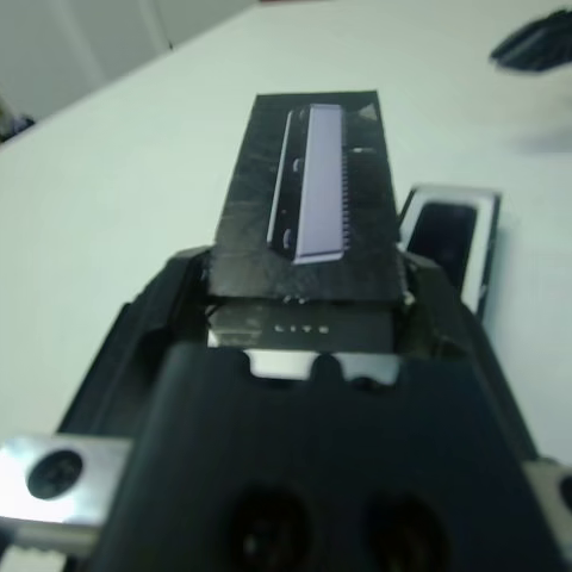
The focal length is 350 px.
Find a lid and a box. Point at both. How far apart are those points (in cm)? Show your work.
Lid: at (319, 197), depth ≈ 11.2 cm
Box: at (485, 255), depth ≈ 17.7 cm
Gap in the image plane ≈ 8.8 cm
Depth gap = 17.7 - 11.2 = 6.5 cm
Straight-line distance = sqrt(gap in the image plane^2 + depth gap^2) = sqrt(8.8^2 + 6.5^2) = 10.9 cm
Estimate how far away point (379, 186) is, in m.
0.114
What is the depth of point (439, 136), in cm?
30.1
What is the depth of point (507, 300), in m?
0.183
